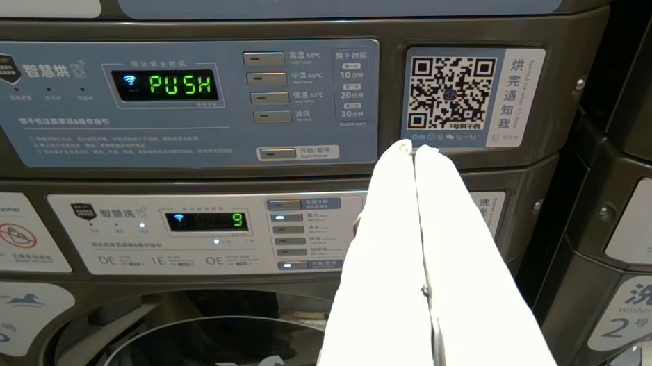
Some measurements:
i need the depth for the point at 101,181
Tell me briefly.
Maybe 397 mm.
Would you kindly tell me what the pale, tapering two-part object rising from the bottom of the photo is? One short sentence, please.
It is the white two-fingered gripper.
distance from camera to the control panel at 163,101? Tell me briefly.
Roughly 340 mm.
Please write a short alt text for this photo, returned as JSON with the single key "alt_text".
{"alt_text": "A white two-fingered gripper in front of stacked laundry machines with lit green displays and Chinese labels"}
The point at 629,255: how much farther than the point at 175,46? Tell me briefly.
Around 122 mm deeper.
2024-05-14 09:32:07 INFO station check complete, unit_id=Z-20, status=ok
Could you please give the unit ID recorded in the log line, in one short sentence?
The unit ID recorded is Z-20.
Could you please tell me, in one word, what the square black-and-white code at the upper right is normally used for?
Scanning
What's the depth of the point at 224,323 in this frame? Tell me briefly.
Somewhere near 556 mm.
